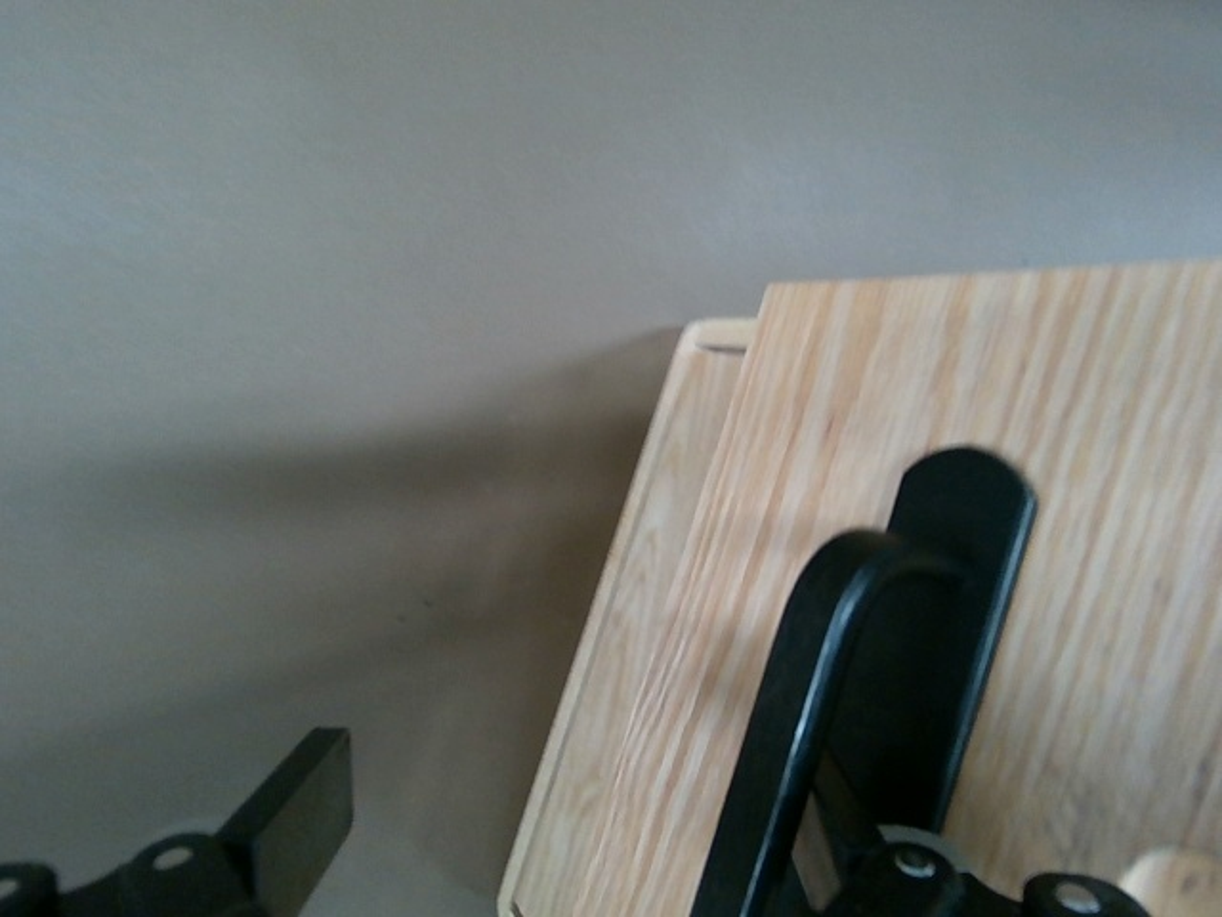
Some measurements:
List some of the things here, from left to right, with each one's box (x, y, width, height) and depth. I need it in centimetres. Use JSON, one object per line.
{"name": "light wooden box", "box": [498, 262, 724, 655], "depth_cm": 13.1}
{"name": "black metal handle", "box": [691, 449, 344, 468], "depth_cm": 15.7}

